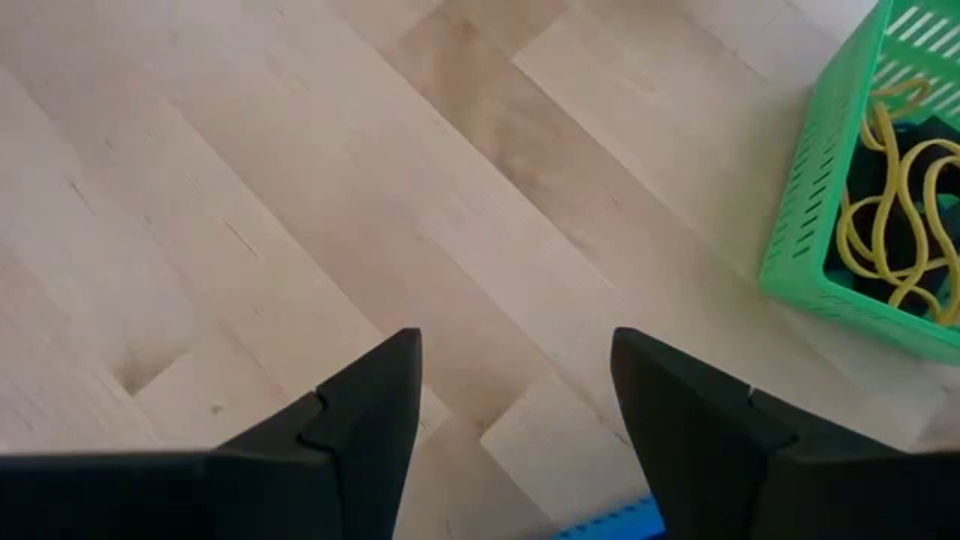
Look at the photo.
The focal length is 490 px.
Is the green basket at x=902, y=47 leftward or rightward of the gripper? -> Right, that's it.
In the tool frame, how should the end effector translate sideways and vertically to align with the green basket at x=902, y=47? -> Go 19 cm right and 7 cm up.
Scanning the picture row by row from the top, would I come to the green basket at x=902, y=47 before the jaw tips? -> Yes.
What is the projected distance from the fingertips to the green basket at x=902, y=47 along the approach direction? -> 16 cm or so.
